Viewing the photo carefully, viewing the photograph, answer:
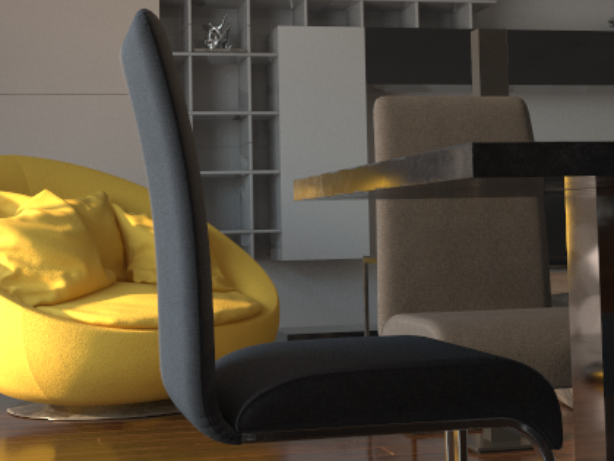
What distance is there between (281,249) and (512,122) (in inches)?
163

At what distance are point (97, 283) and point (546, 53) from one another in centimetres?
348

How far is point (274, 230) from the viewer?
22.9 ft

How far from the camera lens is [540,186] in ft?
5.97

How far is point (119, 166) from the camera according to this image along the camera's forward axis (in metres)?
6.82

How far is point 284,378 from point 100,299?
3174mm

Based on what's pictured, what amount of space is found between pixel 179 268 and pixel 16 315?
2.85 meters

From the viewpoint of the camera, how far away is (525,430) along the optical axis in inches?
69.2

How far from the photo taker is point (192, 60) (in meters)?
7.12

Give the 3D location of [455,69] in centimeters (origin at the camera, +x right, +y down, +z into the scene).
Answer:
(84, -91, 720)

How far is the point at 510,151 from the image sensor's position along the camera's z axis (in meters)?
1.43

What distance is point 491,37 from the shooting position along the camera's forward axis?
391cm

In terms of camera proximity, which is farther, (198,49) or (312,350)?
(198,49)

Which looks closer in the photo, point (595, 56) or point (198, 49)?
point (198, 49)

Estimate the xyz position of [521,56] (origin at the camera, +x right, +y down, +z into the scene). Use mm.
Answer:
(1230, -997, 7279)

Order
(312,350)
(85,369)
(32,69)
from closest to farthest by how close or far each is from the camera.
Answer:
(312,350) < (85,369) < (32,69)

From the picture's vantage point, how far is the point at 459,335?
2.39m

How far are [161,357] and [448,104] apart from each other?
121cm

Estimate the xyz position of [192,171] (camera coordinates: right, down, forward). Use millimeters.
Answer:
(-149, -77, 1680)

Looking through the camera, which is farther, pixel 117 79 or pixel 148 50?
pixel 117 79

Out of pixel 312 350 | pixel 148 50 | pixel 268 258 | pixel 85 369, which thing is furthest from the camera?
pixel 268 258

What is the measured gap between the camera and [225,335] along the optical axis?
4.85 metres

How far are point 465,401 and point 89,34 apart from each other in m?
5.39
